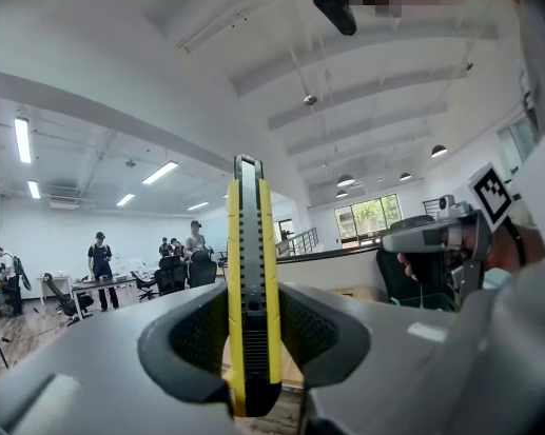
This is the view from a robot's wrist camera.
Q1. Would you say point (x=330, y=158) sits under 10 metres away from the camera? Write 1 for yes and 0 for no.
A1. 1

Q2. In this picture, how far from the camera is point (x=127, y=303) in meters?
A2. approximately 2.67 metres

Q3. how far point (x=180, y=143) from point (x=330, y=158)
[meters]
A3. approximately 6.11 metres

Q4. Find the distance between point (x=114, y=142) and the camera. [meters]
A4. approximately 2.25 metres

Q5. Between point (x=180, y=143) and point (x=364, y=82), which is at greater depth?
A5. point (x=364, y=82)

